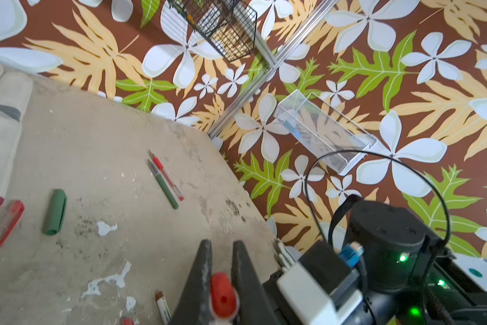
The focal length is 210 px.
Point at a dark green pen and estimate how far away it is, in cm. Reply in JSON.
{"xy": [164, 186], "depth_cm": 45.5}
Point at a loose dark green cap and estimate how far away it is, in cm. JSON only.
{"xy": [55, 212], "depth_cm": 26.6}
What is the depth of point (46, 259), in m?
0.236
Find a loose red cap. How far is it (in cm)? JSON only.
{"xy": [11, 221], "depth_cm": 23.5}
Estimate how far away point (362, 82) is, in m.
0.708
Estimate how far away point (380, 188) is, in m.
0.632
